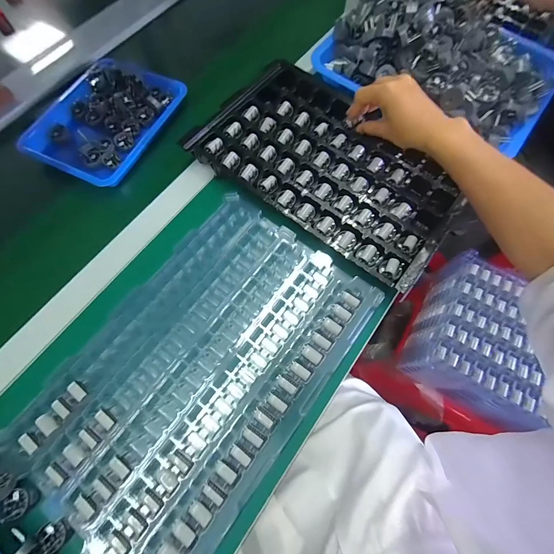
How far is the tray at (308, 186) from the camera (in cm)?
39.2
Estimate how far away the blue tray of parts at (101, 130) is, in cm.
44.0
